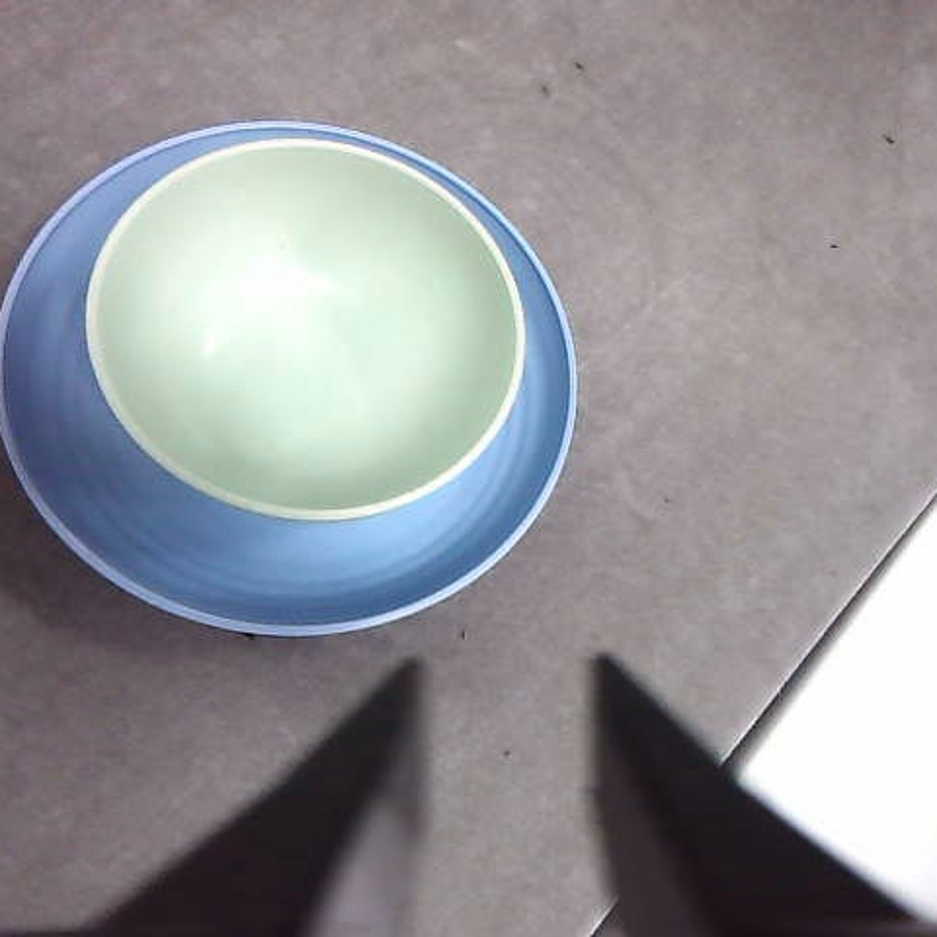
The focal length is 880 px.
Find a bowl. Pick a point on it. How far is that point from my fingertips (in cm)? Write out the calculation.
Where the fingertips would meet: at (517, 682), depth ≈ 12.3 cm
Bowl: at (307, 330), depth ≈ 33.8 cm
Forward = object depth - fingertip depth = 33.8 - 12.3 = 21.5 cm
Right of the fingertips ≈ -7.8 cm
Down from the fingertips ≈ -8.3 cm
Total distance = √(forward² + right² + down²) = √(21.5² + (-7.8)² + (-8.3)²) = 24.3 cm
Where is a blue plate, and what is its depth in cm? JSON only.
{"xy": [219, 565], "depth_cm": 29.0}
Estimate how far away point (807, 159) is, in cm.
43.6
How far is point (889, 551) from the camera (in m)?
0.37
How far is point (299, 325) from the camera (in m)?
0.34
